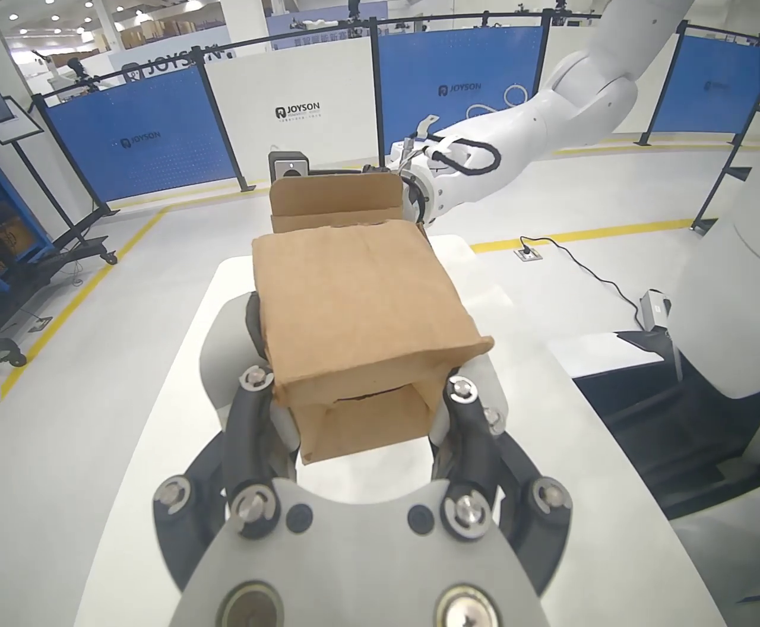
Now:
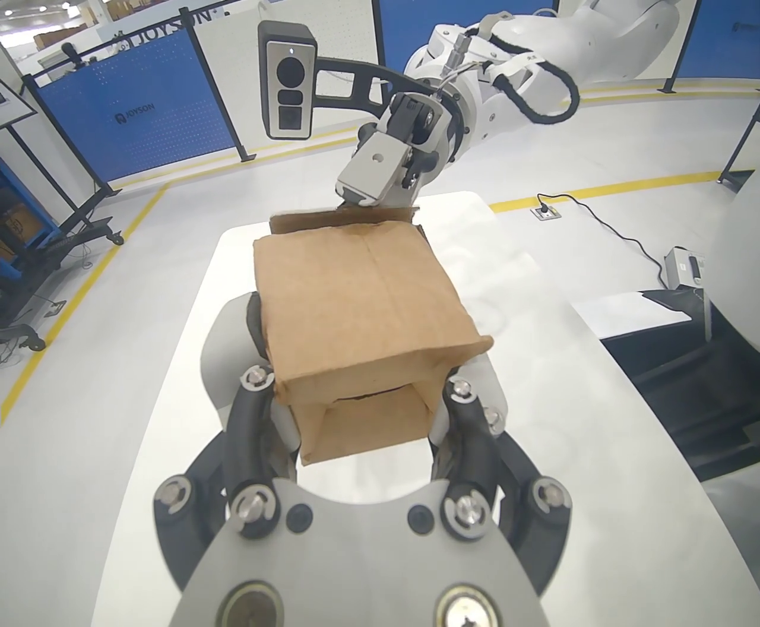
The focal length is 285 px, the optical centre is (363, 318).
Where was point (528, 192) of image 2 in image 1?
[511, 234]
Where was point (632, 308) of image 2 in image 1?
[606, 348]
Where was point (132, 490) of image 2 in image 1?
[116, 515]
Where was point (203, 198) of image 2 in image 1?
[201, 224]
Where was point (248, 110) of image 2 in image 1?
[250, 144]
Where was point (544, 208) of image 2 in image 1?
[526, 249]
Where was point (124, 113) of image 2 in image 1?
[130, 139]
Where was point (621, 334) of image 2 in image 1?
[594, 374]
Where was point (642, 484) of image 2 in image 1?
[612, 518]
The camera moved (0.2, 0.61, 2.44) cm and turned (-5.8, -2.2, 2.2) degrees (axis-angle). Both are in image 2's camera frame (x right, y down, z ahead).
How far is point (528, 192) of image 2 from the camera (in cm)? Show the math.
Match in image 1: (511, 234)
Lens distortion: small
Corrected for the turn = (511, 234) rotated by (5.8, 2.2, -2.2) degrees = (527, 193)
Disparity in x = 527 - 528 = -1 px, too small to triangulate
Depth by eye ≈ 168.4 cm
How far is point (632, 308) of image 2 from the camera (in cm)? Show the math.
Match in image 1: (606, 348)
Lens distortion: too large to triangulate
Depth by eye ≈ 66.2 cm
